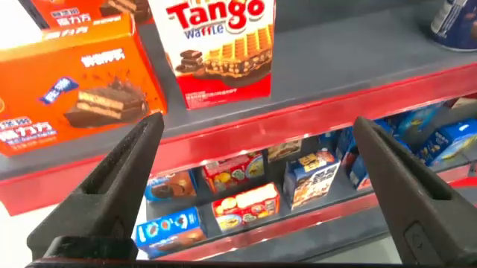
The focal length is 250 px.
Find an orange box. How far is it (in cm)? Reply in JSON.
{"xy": [80, 88], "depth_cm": 21.3}
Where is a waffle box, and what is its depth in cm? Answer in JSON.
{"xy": [216, 32], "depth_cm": 20.3}
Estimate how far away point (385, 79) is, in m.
0.286
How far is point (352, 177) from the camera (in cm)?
60.0
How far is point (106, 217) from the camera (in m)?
0.073
